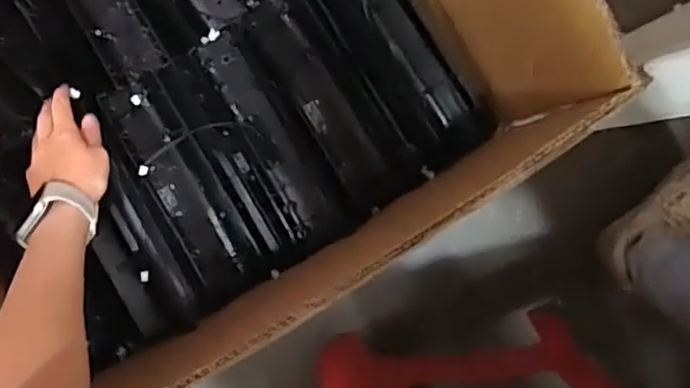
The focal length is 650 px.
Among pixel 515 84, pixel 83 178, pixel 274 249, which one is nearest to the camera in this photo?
pixel 83 178

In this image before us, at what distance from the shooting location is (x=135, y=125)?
2.239 feet

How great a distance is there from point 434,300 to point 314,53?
499 mm

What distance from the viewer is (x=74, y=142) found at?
1.782ft

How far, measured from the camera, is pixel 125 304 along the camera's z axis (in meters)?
0.666

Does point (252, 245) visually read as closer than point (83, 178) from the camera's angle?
No

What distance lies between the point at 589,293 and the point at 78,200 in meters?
0.744

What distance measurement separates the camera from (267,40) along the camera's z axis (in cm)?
68.4

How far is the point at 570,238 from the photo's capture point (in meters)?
1.003

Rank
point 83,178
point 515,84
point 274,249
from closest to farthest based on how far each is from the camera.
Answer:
point 83,178, point 515,84, point 274,249

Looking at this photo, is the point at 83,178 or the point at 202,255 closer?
the point at 83,178

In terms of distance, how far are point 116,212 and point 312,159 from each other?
0.704 feet

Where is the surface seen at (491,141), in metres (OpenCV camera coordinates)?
(0.145, -0.056, 0.709)

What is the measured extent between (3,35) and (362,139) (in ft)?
1.456

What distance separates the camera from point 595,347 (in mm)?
969

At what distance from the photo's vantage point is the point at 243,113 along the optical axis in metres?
0.681

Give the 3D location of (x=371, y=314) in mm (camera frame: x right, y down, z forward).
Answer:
(34, 187, 1055)

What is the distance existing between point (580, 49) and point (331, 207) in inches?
11.94

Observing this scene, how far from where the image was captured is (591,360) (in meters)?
0.938

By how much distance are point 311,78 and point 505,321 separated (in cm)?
50.8

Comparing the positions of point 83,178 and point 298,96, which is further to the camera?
point 298,96

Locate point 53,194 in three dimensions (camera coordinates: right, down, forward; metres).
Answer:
(-0.237, 0.001, 0.494)

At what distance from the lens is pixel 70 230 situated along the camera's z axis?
0.477m
